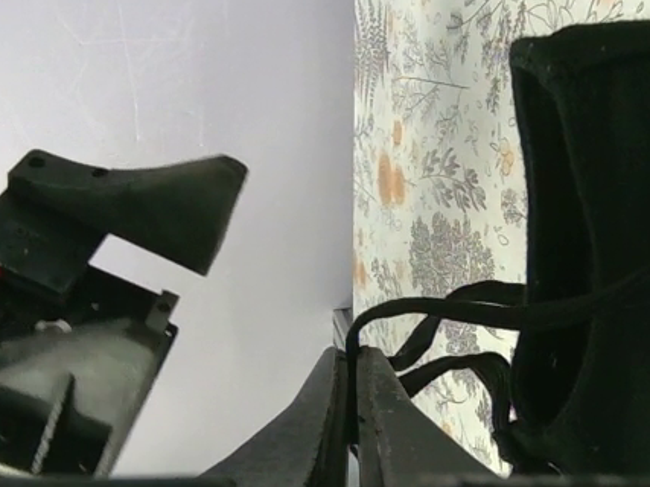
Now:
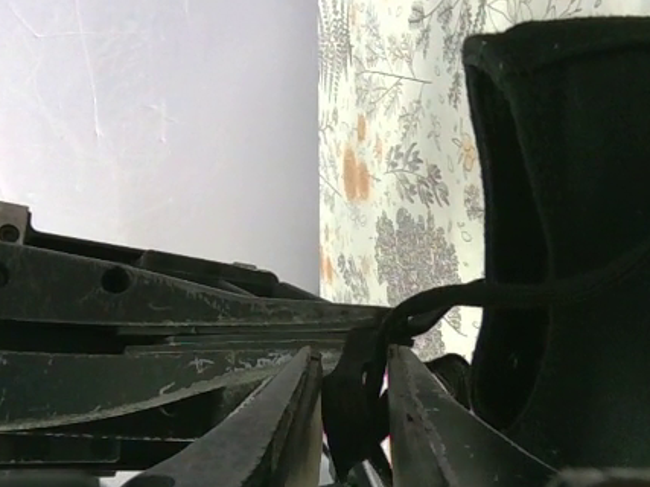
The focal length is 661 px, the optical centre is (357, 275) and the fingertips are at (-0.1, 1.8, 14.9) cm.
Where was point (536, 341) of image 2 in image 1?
[578, 340]
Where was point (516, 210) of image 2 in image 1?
[559, 211]
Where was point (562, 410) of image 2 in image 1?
[602, 407]
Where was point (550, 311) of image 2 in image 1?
[592, 310]
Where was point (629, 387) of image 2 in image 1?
out of view
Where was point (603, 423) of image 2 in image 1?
[644, 421]
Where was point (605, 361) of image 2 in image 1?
[646, 359]
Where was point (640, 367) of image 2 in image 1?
out of view
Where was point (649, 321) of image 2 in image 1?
out of view
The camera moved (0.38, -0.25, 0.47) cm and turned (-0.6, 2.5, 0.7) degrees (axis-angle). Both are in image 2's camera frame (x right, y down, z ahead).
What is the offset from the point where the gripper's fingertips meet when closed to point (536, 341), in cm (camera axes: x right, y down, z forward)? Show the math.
Match in image 1: (578, 340)
Lens distortion: small
Without the rotation = (578, 340) rotated by (0.6, -2.5, -0.7) degrees = (547, 330)
Shift in x = 547 − 536 = 11 px
Pixels from centre = 547 − 357 = 190 px
Depth = (focal length × move right − pixels from centre × move ahead) ÷ shift = (661 × 0.38 − 190 × 0.47) ÷ 11 = (251.18 − 89.3) ÷ 11 = 161.88 ÷ 11 = 14.7 cm
Right of the camera = (x − centre x) × depth ÷ focal length = (536 − 357) × 14.7 ÷ 661 = 4.0 cm
Down from the camera = (y − centre y) × depth ÷ focal length = (341 − 275) × 14.7 ÷ 661 = 1.5 cm
From the fingertips = (right, down, depth) − fingertips = (4.0, 1.5, 14.7) − (-0.1, 1.8, 14.9) = (4.1, -0.3, -0.2) cm
Would closing now pinch that exact spot? maybe
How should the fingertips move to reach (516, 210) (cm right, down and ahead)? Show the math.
Match in image 1: (559, 211)
Lens distortion: small
Without the rotation = (559, 211) rotated by (0.6, -2.5, -0.7) degrees = (527, 203)
Shift in x = 527 − 516 = 11 px
Pixels from centre = 527 − 357 = 170 px
Depth = (focal length × move right − pixels from centre × move ahead) ÷ shift = (661 × 0.38 − 170 × 0.47) ÷ 11 = (251.18 − 79.9) ÷ 11 = 171.28 ÷ 11 = 15.6 cm
Right of the camera = (x − centre x) × depth ÷ focal length = (516 − 357) × 15.6 ÷ 661 = 3.8 cm
Down from the camera = (y − centre y) × depth ÷ focal length = (210 − 275) × 15.6 ÷ 661 = -1.5 cm
From the fingertips = (right, down, depth) − fingertips = (3.8, -1.5, 15.6) − (-0.1, 1.8, 14.9) = (3.9, -3.3, 0.7) cm
Would closing now pinch that exact spot? no
